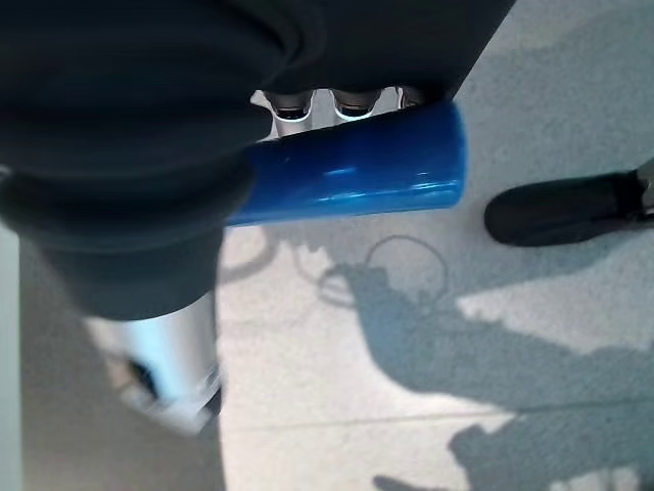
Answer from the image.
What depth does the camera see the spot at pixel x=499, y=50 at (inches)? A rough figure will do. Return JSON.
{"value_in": 16}
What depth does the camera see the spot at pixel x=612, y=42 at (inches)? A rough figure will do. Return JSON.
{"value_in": 15}
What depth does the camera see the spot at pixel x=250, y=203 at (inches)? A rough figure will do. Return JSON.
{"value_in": 4}
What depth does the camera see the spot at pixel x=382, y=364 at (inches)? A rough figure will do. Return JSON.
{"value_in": 17}
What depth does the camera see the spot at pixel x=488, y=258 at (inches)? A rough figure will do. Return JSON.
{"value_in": 16}
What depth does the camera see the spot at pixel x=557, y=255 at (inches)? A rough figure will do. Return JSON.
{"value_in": 15}
